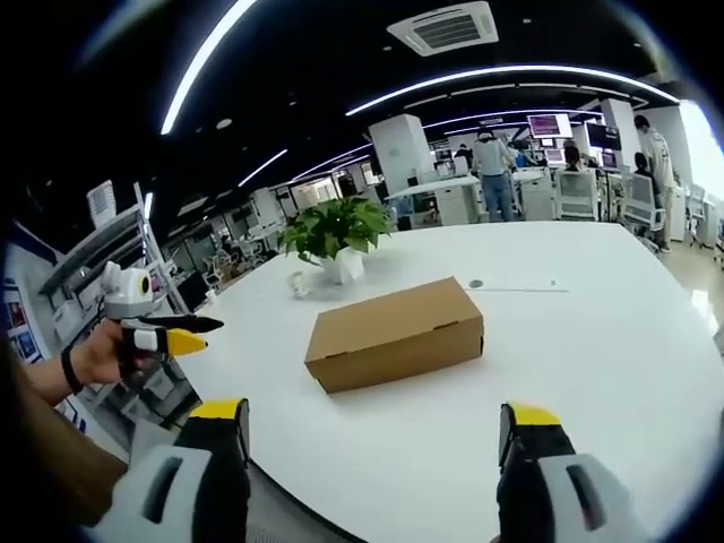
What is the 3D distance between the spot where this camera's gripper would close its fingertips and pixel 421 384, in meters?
0.272

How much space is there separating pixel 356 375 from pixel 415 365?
0.100 meters

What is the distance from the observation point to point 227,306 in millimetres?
1105

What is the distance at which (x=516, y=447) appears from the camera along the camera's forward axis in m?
0.062

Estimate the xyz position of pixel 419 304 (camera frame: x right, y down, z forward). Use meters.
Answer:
(0.082, 0.022, 0.419)

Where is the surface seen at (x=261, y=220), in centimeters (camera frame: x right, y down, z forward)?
(-297.8, -194.6, 565.9)

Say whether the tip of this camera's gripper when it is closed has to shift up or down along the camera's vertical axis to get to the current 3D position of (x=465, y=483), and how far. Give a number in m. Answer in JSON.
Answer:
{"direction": "down", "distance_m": 0.173}

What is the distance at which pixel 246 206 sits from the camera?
582.3 cm

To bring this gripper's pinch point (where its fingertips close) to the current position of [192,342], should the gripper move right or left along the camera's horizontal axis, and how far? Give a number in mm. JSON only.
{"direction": "left", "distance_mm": 209}

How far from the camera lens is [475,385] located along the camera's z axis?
331 mm

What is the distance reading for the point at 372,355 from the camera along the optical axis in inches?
14.37

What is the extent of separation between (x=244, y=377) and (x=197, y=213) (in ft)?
21.721

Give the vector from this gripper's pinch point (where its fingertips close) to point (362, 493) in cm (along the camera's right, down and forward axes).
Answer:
(-2.5, 20.4, 9.8)

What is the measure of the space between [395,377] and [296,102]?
3.749 m

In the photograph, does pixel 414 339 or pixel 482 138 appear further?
pixel 482 138

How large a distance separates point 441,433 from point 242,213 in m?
7.155

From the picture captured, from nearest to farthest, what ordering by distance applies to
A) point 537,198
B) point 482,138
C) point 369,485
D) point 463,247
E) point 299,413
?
point 369,485 < point 299,413 < point 463,247 < point 482,138 < point 537,198

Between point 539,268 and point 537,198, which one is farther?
point 537,198

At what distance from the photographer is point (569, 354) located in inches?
11.56

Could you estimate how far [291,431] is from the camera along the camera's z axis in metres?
0.347

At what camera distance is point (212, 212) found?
5131mm

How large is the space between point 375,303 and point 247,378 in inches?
14.89

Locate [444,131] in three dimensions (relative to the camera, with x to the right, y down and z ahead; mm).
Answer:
(1954, -4459, 5282)

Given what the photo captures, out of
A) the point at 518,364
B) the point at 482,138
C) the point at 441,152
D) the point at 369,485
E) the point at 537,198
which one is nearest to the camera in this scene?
the point at 369,485

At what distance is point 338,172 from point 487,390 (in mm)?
6256

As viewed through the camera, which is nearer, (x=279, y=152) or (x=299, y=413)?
(x=299, y=413)

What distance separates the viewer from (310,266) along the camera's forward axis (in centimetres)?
121.5
